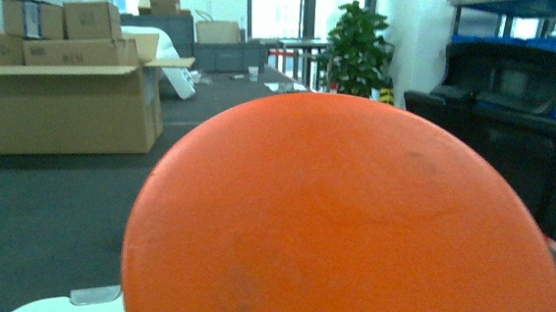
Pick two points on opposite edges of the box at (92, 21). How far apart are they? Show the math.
True span ≈ 9.2 cm
Opposite edges: (92, 2), (92, 38)
Apparent span = 38 − 2 = 36 px
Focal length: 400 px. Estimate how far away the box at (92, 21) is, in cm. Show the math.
Depth = focal length × true span ÷ apparent span = 400 × 9.2 ÷ 36 = 102.2 cm
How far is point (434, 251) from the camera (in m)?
0.063
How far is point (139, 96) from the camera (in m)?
1.071
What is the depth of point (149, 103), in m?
1.163
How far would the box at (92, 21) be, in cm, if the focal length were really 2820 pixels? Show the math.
Depth = focal length × true span ÷ apparent span = 2820 × 9.2 ÷ 36 = 720.7 cm
